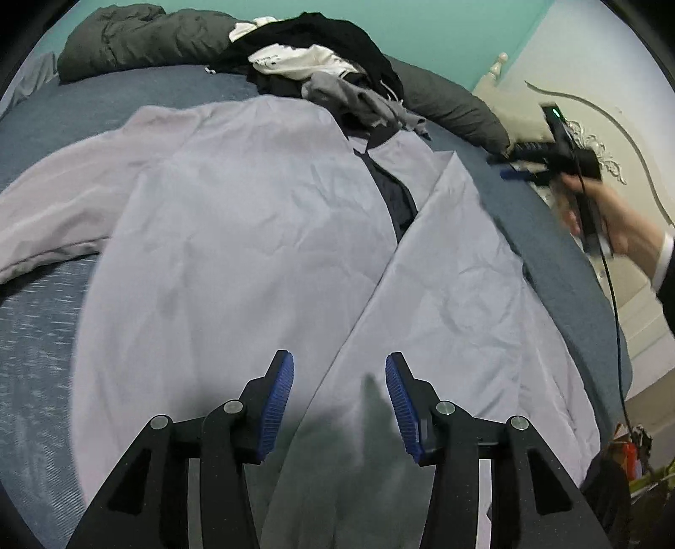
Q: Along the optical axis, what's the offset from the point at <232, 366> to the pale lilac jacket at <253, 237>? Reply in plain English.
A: Estimated 4.1cm.
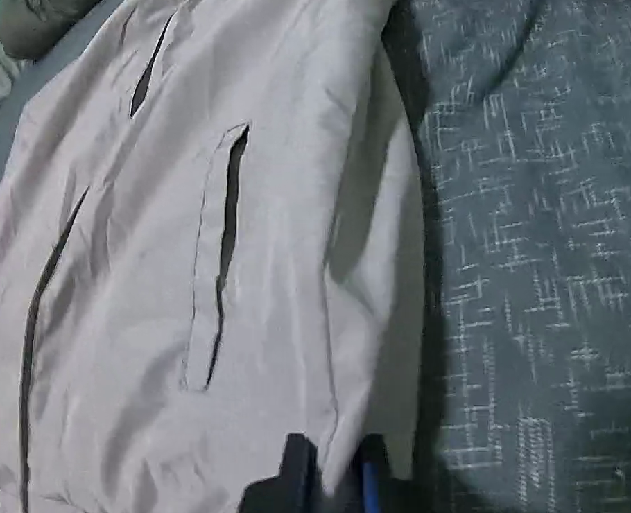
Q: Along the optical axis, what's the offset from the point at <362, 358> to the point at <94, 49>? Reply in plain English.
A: Estimated 26.1cm.
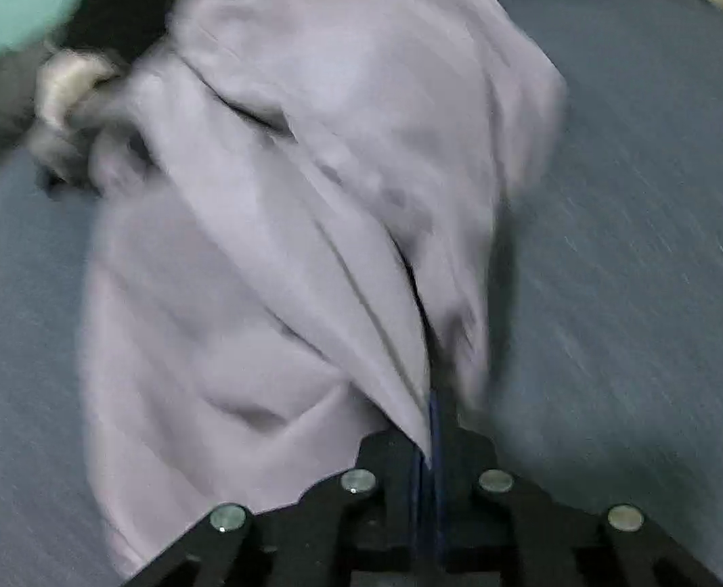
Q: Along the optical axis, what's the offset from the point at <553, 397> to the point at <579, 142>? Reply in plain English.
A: Estimated 10.4cm.
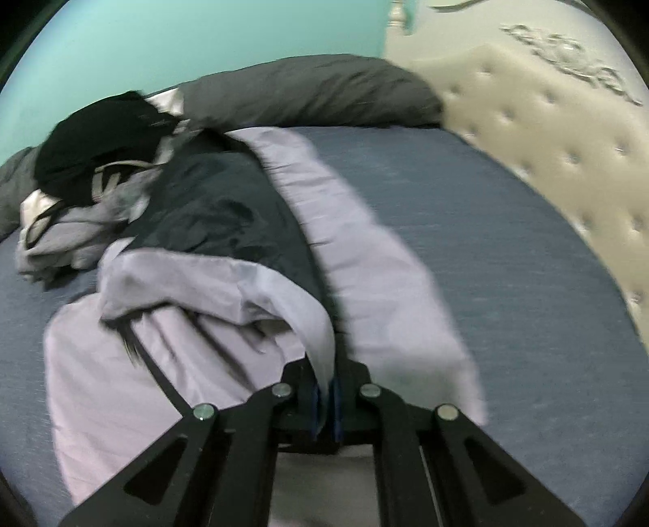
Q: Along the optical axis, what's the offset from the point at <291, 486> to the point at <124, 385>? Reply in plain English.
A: Estimated 2.8cm.
